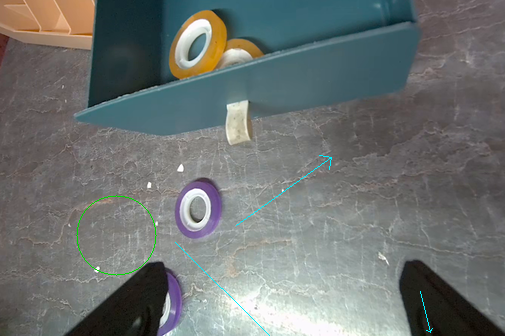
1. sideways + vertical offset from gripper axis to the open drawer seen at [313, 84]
right 1.6 cm; up 5.1 cm
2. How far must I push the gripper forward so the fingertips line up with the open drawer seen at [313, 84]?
6.3 cm
